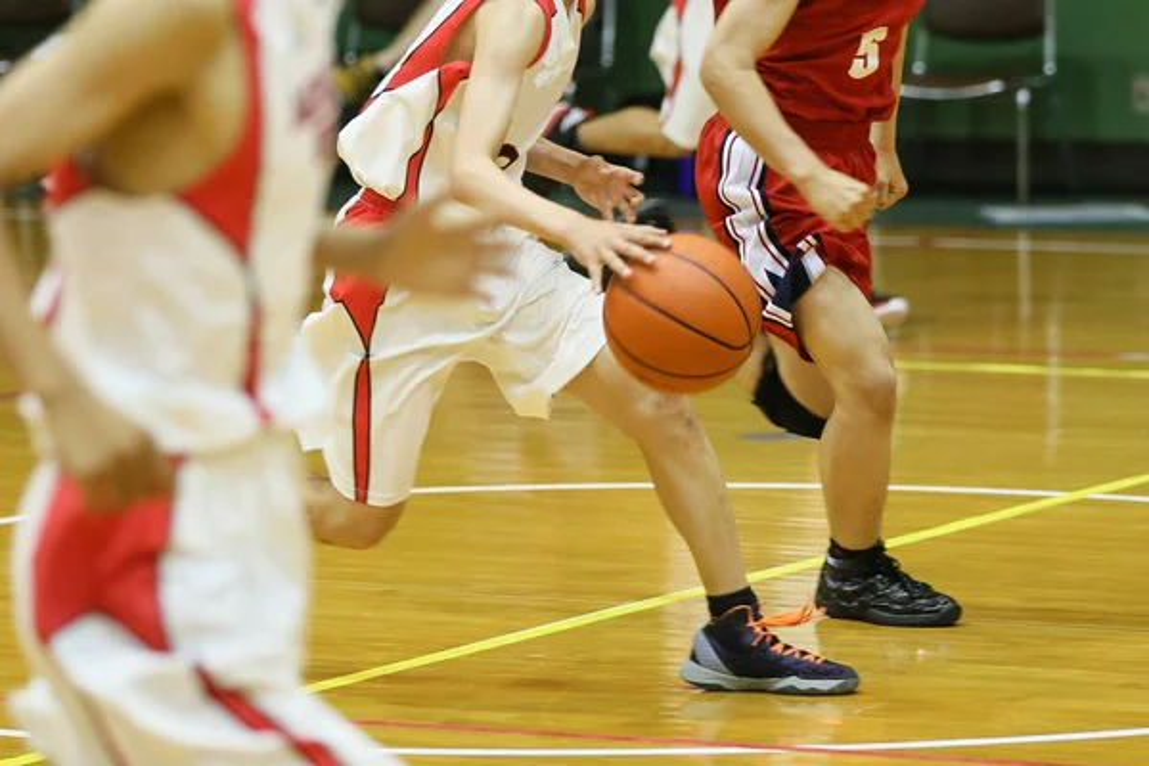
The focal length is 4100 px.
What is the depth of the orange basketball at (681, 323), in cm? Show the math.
Edge pixels: (680, 232), (680, 394)
Actual span ≈ 27.8 cm
Span in pixels = 394 − 232 = 162 px
Depth = focal length × actual span / span in pixels = 4100 × 27.8 / 162 = 703.6 cm
